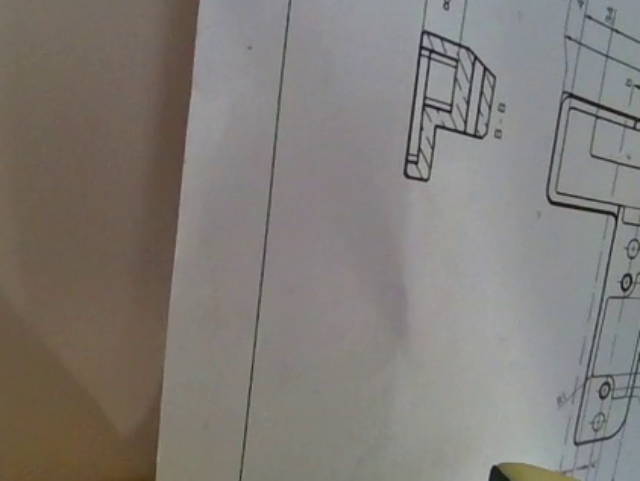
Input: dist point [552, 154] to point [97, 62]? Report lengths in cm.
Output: About 8 cm.
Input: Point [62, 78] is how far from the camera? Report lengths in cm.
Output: About 8 cm.
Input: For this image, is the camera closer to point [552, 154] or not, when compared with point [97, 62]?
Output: No.
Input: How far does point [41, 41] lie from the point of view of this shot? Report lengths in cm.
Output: About 8 cm.
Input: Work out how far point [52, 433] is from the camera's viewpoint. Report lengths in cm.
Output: About 8 cm.
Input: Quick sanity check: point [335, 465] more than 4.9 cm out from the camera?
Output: Yes.
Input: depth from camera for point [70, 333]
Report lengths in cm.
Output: About 8 cm.
